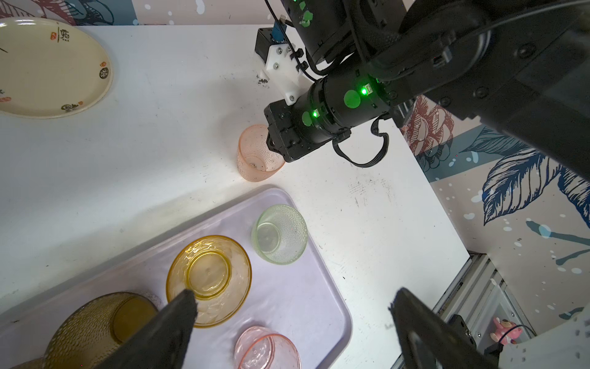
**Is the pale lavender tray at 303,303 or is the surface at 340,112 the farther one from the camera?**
pale lavender tray at 303,303

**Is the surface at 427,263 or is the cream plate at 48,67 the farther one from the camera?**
surface at 427,263

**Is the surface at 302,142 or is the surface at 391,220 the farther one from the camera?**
surface at 391,220

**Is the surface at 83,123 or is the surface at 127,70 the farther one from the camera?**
surface at 127,70

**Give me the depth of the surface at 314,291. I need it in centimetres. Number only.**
34.7

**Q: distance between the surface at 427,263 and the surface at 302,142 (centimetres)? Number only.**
43.0

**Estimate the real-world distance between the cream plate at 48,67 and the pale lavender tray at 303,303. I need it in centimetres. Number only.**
49.6

